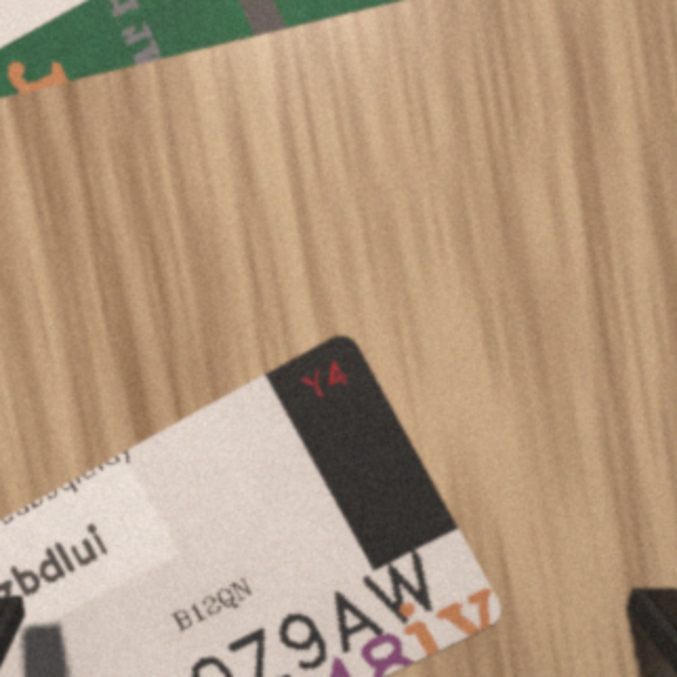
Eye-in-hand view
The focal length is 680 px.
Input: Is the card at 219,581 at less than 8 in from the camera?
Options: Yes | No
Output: Yes
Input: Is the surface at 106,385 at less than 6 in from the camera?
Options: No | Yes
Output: Yes
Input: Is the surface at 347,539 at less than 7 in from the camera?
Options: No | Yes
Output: Yes
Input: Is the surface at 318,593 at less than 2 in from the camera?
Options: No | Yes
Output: No
